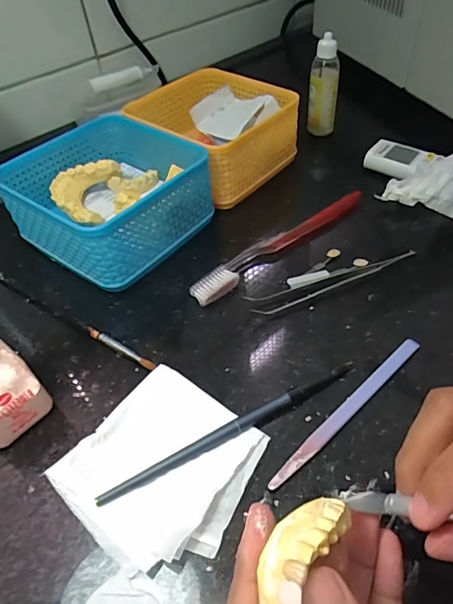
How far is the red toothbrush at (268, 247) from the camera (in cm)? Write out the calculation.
Edge pixels: (195, 298), (357, 190)
Real span parallel to the image plane ≈ 16.5 cm
Apparent span = √((357 - 195)² + (298 - 190)²) = 195 px
Focal length ≈ 440 px
Depth = focal length × real span / apparent span = 440 × 16.5 / 195 = 37.2 cm
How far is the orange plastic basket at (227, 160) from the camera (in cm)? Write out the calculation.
Edge pixels: (182, 76), (277, 173)
Real span parallel to the image plane ≈ 13.6 cm
Apparent span = √((277 - 182)² + (173 - 76)²) = 136 px
Depth = focal length × real span / apparent span = 440 × 13.6 / 136 = 44.0 cm
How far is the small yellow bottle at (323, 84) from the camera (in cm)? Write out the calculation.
Edge pixels: (328, 31), (319, 136)
Real span parallel to the image plane ≈ 12.2 cm
Apparent span = √((328 - 319)² + (136 - 31)²) = 105 px
Depth = focal length × real span / apparent span = 440 × 12.2 / 105 = 51.1 cm
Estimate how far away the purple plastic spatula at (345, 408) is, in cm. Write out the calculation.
Edge pixels: (414, 341), (268, 490)
Real span parallel to the image plane ≈ 12.9 cm
Apparent span = √((414 - 268)² + (490 - 341)²) = 209 px
Depth = focal length × real span / apparent span = 440 × 12.9 / 209 = 27.2 cm
